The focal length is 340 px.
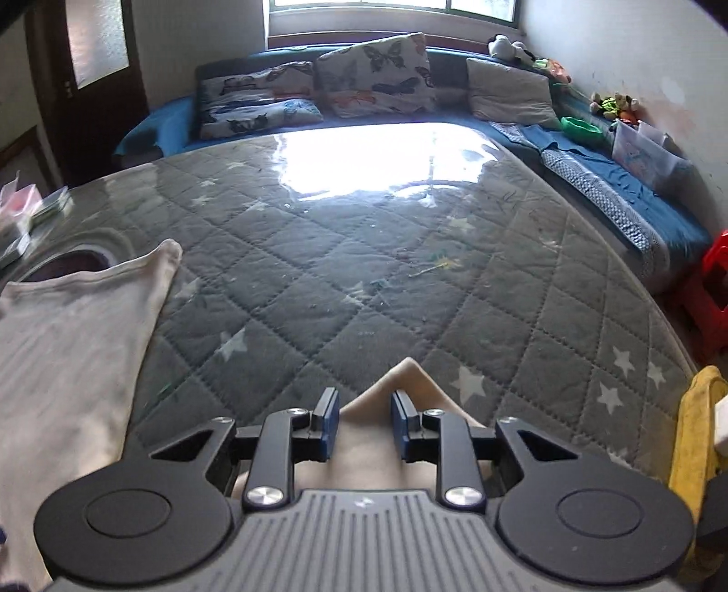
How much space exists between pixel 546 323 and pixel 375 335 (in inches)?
5.29

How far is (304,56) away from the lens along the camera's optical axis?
4.394 feet

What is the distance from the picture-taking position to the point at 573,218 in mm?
363

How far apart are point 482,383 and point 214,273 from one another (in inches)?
8.30

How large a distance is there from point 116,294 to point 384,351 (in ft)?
0.722

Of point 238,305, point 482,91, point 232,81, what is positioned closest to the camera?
point 238,305

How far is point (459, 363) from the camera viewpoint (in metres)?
0.205

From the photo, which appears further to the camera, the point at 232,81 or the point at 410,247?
the point at 232,81

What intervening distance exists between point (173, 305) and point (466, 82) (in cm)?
198.7

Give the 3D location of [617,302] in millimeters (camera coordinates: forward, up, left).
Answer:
(261, 14, -246)

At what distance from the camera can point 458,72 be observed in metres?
1.474

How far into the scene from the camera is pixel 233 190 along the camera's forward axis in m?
0.341

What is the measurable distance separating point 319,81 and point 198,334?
67.24 inches

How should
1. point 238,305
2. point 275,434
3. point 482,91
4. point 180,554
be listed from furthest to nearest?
point 482,91, point 238,305, point 275,434, point 180,554

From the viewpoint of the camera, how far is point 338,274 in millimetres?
254

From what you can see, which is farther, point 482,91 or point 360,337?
point 482,91

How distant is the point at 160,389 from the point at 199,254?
0.131m

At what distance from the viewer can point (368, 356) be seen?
0.672ft

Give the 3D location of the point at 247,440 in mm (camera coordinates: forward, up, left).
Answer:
(85, -34, 32)

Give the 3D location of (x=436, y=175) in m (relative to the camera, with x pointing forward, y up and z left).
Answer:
(0.394, 0.178, -0.090)

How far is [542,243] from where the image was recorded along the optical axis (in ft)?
1.016

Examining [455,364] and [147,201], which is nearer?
[455,364]

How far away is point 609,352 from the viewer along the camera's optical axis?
0.219 m
